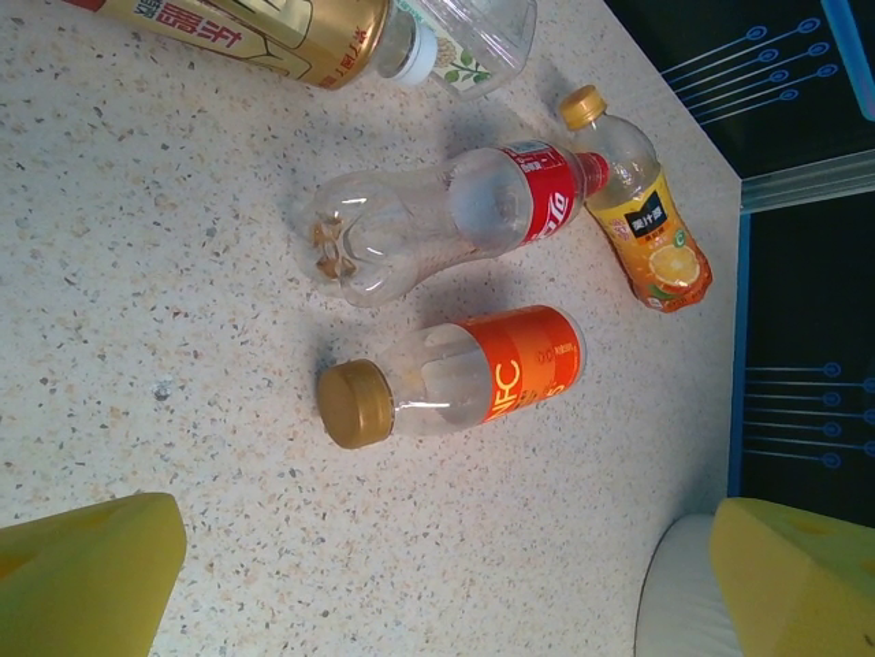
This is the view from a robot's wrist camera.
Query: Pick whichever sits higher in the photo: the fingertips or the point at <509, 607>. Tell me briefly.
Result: In the photo, the fingertips appear higher than the point at <509, 607>.
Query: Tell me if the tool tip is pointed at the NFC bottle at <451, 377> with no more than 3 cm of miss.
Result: no
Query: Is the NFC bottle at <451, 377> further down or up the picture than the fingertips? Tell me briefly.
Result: The NFC bottle at <451, 377> is further up in the picture.
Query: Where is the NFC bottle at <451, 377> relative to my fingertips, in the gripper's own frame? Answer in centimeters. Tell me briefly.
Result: You'd move 0.3 cm right, 6.8 cm down and 15.6 cm forward.
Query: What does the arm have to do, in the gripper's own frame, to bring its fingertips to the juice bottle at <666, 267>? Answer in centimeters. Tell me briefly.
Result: Shift 18.2 cm right, 8.2 cm down and 34.9 cm forward.
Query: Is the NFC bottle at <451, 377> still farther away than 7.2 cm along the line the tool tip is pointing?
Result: yes
